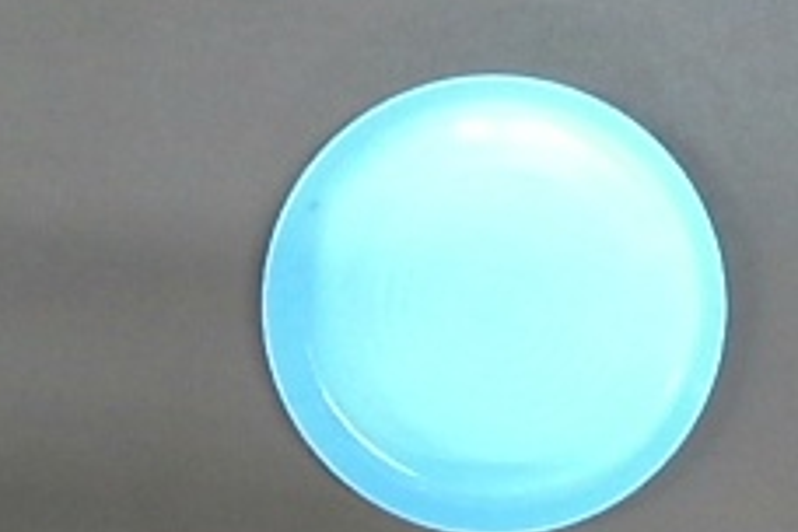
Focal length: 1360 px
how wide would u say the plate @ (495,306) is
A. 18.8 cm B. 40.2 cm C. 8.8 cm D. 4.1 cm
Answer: A
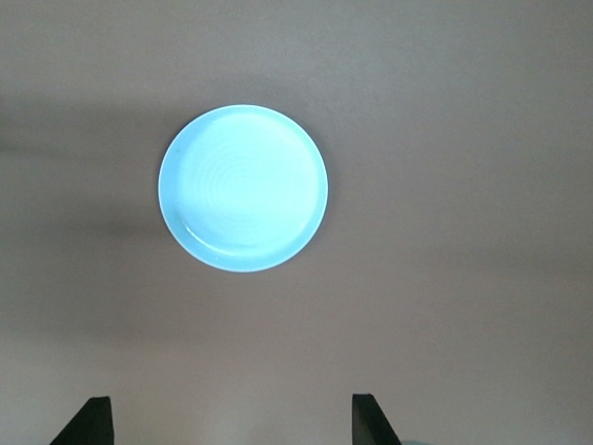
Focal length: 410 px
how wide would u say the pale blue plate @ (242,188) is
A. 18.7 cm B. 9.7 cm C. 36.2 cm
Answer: A
